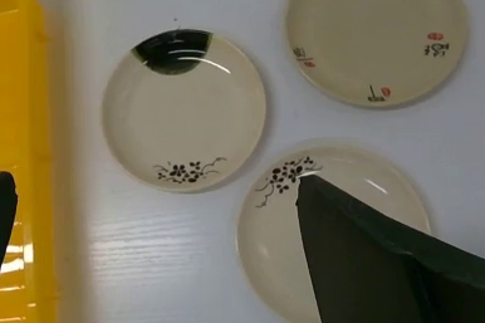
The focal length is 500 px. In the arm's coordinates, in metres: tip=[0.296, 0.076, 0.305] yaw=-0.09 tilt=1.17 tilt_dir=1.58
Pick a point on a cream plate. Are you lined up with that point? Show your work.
Cream plate: pixel (269, 239)
Where the gripper would land if it went straight down: (245, 238)
Error right in the image ≈ 0.019 m
Error up in the image ≈ -0.001 m
Image right, in the arm's axes = (cos(yaw), sin(yaw)) = (cos(-0.09), sin(-0.09)) = (0.996, -0.090)
Image up, in the arm's axes = (-sin(yaw), cos(yaw)) = (0.090, 0.996)
Move = error right × image right + error up × image up = 0.019 × (0.996, -0.090) + (-0.001) × (0.090, 0.996) = (0.019, -0.003) m
Target = tip + move = (0.296, 0.076) + (0.019, -0.003) = (0.315, 0.073) m
Length of the move = √(0.019² + (-0.003)²) = 0.019 m
Lined up (within 0.02 m)? 0.019 < 0.02, so yes
